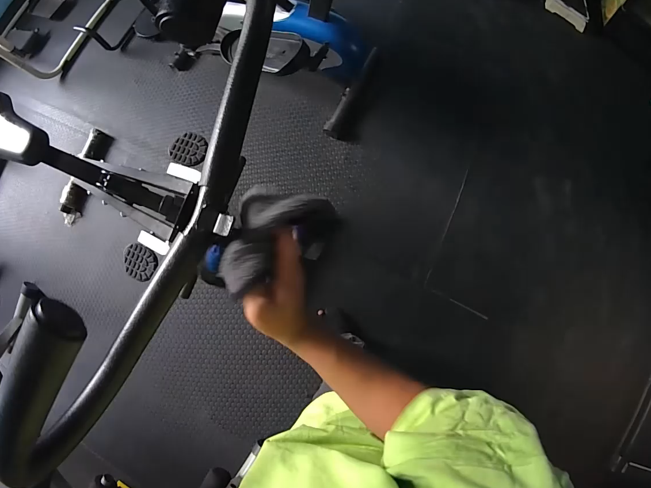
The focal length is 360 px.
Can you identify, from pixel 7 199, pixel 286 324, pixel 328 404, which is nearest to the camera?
pixel 286 324

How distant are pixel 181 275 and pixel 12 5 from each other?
9.199 ft

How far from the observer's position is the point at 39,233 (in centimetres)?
128.1

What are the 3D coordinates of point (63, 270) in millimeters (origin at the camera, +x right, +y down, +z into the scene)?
(-1173, 130, 1286)

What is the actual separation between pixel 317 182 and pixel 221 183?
3.204ft

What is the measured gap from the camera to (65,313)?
14.3 centimetres

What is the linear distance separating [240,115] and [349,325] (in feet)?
3.44

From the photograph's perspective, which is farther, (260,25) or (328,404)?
(328,404)

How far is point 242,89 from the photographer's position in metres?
0.36

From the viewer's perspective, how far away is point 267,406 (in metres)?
1.23

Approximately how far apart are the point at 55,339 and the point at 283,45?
3.536 feet

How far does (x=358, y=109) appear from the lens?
1.33m

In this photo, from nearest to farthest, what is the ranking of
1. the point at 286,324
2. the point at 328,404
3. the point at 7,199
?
the point at 286,324 → the point at 328,404 → the point at 7,199

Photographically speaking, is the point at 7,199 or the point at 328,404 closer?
the point at 328,404

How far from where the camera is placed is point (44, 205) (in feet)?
4.29

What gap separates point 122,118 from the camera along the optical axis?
4.454ft

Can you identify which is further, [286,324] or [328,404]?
[328,404]

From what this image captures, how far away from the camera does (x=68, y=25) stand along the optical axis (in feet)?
4.47

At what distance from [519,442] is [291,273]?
0.26 metres

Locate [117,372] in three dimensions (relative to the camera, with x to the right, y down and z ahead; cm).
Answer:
(-21.9, 14.4, 32.0)

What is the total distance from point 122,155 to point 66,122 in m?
0.43

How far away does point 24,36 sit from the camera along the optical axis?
4.251 ft

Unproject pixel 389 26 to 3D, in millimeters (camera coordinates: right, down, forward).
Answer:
(329, -944, 1346)
